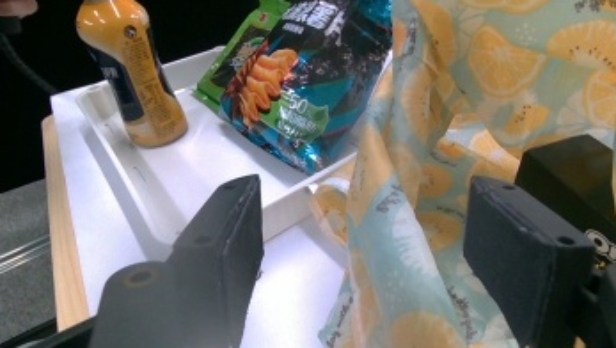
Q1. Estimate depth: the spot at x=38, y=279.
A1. 120.6 cm

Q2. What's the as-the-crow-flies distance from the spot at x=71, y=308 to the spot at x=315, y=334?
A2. 17.7 cm

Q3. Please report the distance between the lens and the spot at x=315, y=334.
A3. 22.0 cm

